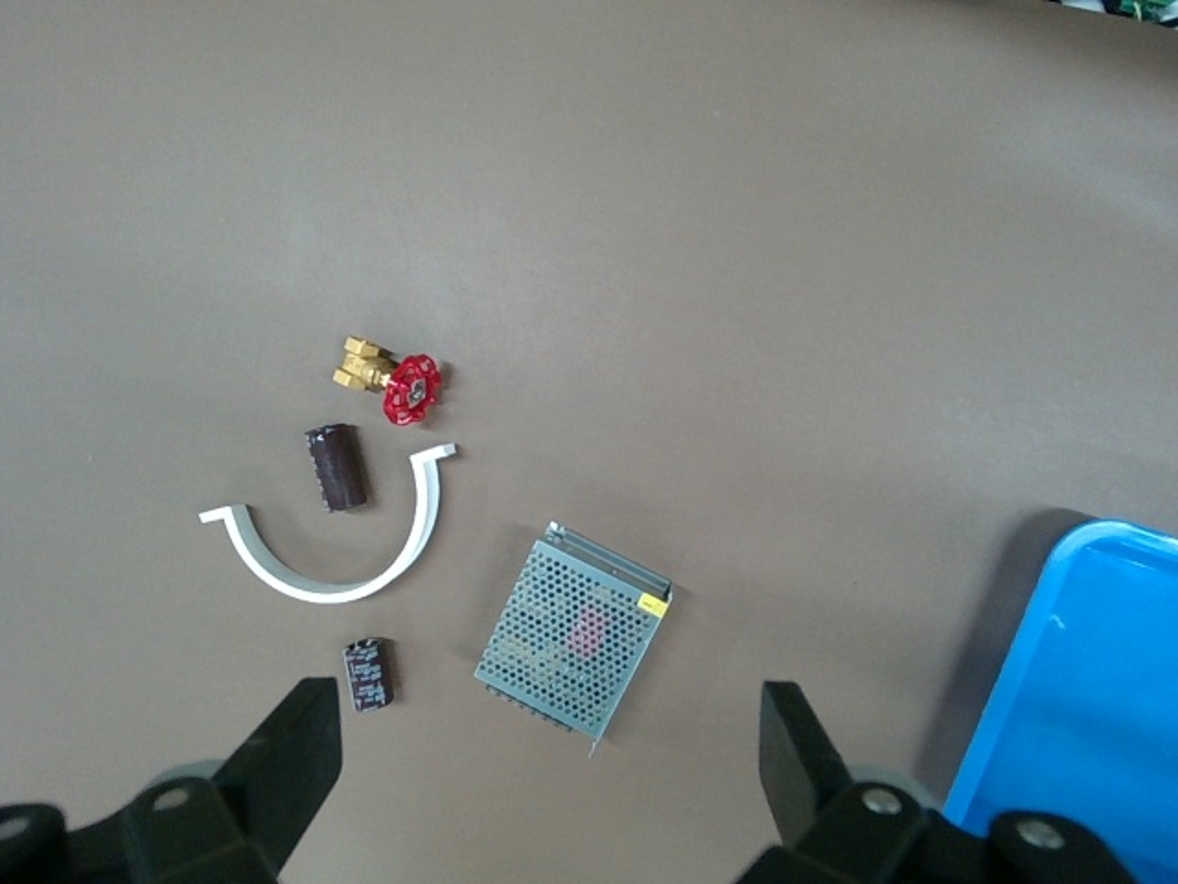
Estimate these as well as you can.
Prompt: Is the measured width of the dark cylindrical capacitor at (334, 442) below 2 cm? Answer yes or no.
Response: no

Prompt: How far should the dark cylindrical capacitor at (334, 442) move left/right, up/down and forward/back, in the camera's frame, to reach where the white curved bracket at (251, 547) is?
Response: left by 7.0 cm, down by 7.8 cm, forward by 2.1 cm

